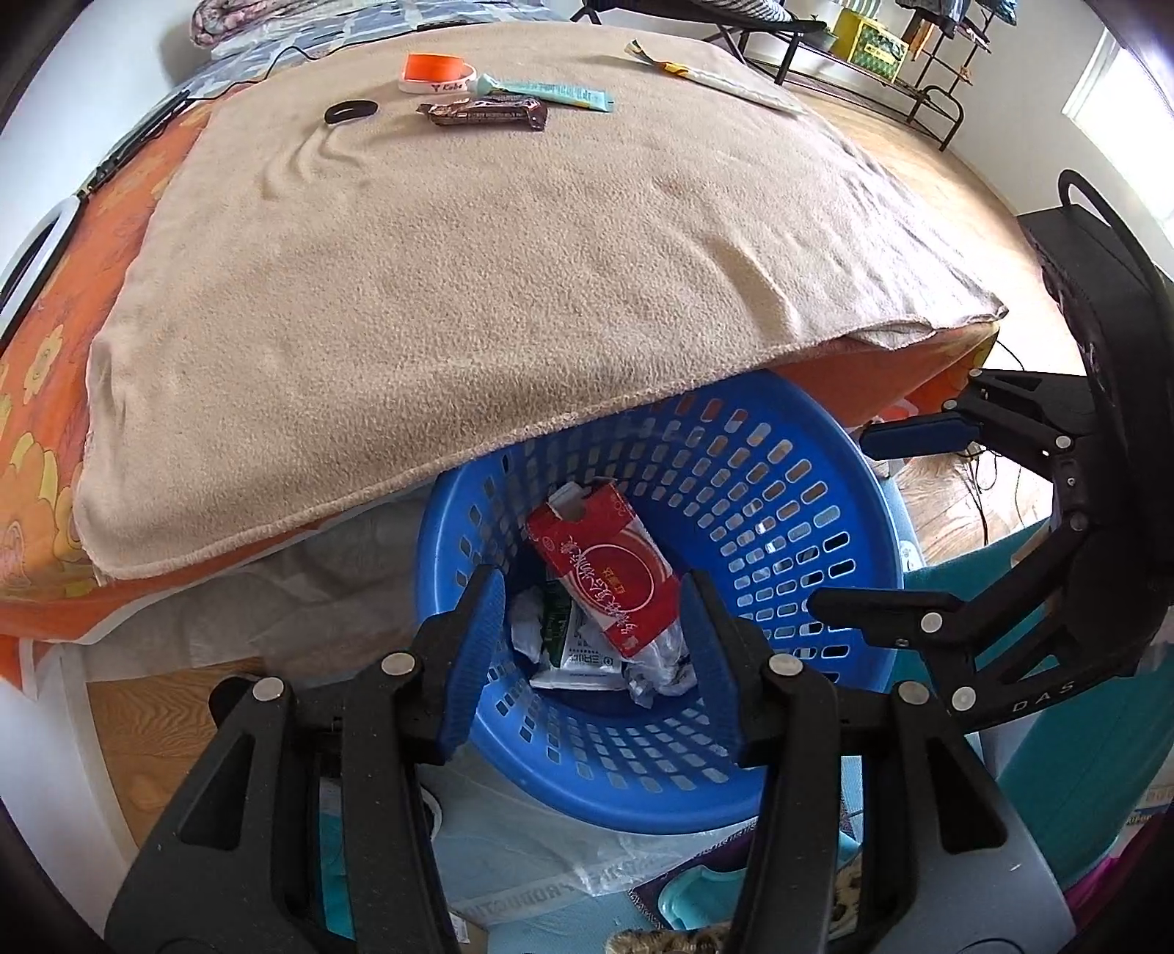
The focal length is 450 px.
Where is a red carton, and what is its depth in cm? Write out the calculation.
Pixel: (605, 558)
Edges: (571, 592), (648, 534)
Apparent size = √((648 - 571)² + (592 - 534)²) = 96 px
True size ≈ 7.7 cm
Depth = focal length · true size / apparent size = 450 · 7.7 / 96 = 36.1 cm
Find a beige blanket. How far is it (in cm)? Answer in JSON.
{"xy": [344, 312], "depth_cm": 15.5}
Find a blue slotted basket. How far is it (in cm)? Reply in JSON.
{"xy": [739, 475], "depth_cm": 31.2}
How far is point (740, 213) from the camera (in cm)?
21.5
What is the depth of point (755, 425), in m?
0.269
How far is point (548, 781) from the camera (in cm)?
14.8
